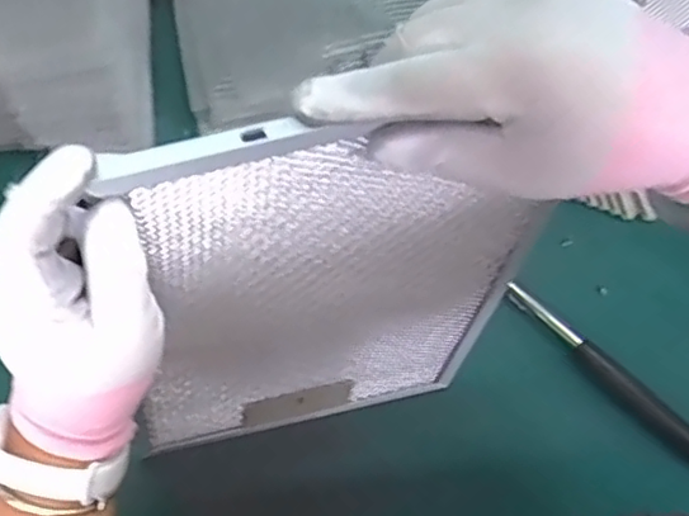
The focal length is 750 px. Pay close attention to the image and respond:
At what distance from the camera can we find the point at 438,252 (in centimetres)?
45.1

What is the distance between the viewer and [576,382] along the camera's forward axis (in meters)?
0.650

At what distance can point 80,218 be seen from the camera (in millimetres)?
280

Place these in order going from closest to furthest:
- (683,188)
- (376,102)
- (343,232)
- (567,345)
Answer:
(376,102), (683,188), (343,232), (567,345)

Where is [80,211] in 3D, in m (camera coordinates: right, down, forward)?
(-0.101, -0.018, 0.279)

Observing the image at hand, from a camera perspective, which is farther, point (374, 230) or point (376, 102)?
point (374, 230)

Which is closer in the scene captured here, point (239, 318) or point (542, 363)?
point (239, 318)

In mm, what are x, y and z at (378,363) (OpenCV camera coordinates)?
(24, 78, 557)

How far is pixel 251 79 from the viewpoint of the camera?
0.723 metres

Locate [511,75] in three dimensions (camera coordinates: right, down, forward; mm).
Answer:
(58, -64, 283)

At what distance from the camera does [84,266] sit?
0.955 feet

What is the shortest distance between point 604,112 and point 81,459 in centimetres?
25.8

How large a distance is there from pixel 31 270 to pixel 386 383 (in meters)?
0.372

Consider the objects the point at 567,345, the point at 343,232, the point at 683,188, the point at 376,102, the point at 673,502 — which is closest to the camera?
the point at 376,102

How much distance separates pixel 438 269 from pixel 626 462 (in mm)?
269

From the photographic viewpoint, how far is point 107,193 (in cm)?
27.9

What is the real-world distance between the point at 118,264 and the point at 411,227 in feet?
0.557

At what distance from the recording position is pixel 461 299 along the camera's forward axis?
50.7 cm

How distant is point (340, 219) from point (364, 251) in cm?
4.5

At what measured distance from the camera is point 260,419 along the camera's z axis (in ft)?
1.845

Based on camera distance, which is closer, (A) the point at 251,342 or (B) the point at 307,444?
(A) the point at 251,342

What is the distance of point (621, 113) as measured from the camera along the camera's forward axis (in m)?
0.301

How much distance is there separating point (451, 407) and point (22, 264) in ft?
1.529
